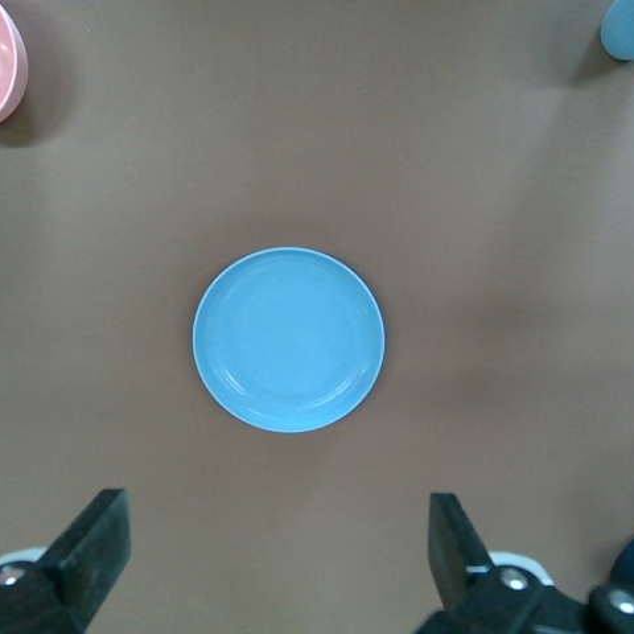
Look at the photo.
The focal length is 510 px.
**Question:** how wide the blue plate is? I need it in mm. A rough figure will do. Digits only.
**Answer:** 199

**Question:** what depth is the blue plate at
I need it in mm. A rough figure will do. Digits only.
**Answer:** 545

